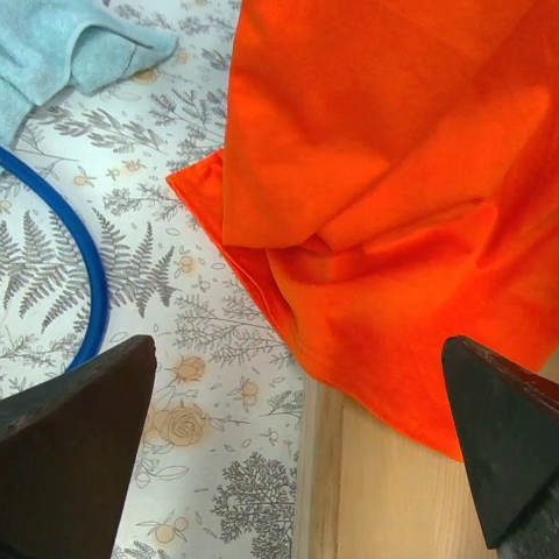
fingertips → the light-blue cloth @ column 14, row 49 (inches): 14.4
